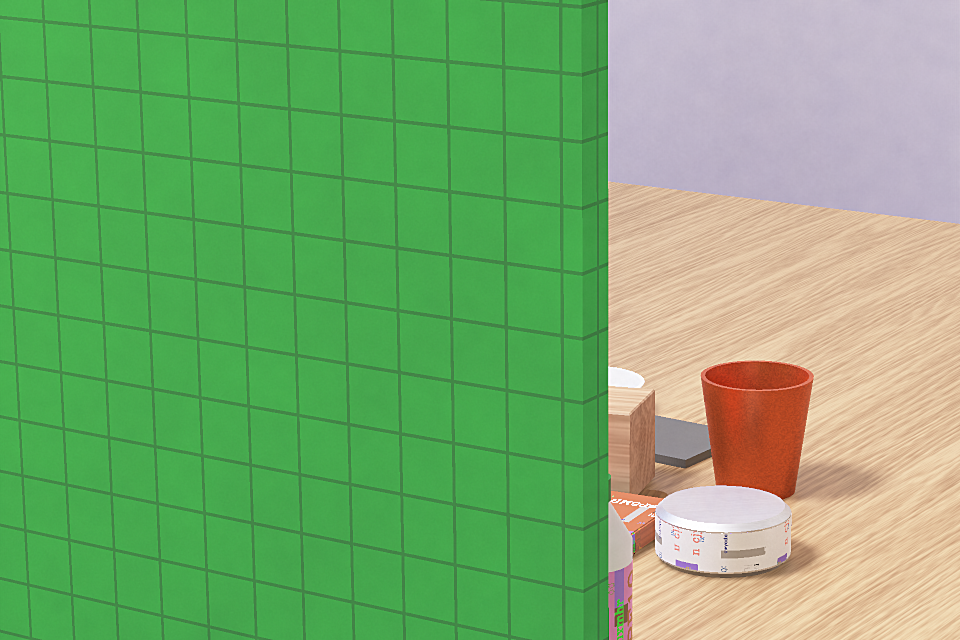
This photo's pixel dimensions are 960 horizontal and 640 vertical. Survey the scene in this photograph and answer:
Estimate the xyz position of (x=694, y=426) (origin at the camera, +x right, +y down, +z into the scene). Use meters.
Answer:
(0.153, 0.076, 2.137)

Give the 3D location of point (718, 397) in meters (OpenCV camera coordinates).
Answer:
(0.157, 0.051, 1.972)

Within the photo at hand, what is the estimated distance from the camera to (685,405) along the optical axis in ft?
7.256

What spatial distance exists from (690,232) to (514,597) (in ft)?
5.084

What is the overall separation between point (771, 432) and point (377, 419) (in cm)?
75.4

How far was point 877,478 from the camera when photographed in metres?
2.035

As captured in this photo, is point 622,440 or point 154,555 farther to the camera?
point 622,440

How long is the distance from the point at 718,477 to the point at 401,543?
764 mm

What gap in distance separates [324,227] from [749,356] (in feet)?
3.710

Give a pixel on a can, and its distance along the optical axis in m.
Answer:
[723, 531], 1.833 m

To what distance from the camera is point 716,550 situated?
183.6 cm

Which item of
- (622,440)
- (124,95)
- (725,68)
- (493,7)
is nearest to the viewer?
(493,7)

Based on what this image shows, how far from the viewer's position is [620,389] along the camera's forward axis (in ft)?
6.640

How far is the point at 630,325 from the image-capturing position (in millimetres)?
2438

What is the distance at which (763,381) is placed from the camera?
2.027m

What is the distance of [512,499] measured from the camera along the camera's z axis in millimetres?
1224

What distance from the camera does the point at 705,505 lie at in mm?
1871

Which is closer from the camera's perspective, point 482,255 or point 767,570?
point 482,255
